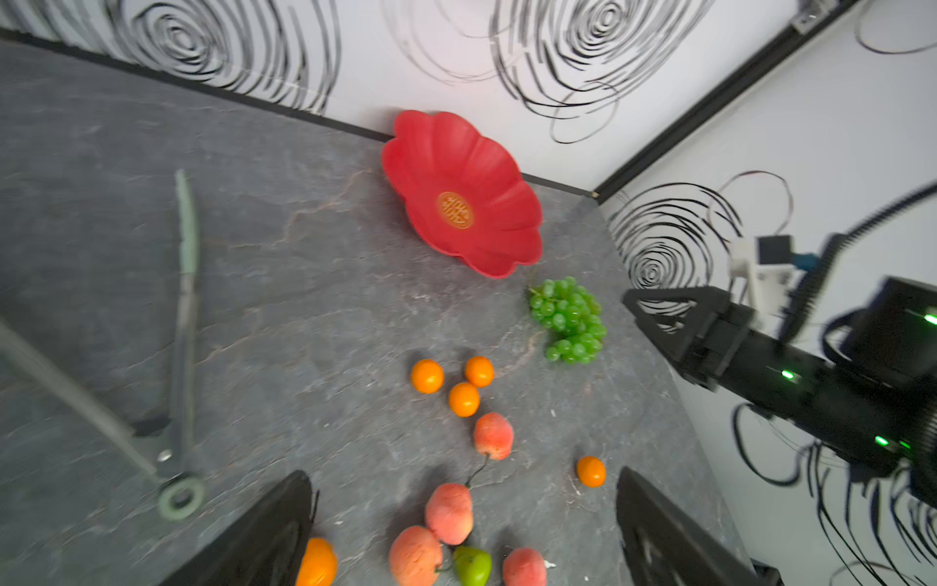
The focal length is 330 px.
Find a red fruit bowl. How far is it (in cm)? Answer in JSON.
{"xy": [457, 152], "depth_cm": 50.3}
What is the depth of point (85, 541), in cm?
19.7
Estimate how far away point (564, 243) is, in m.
0.61
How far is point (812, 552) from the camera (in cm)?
51.5
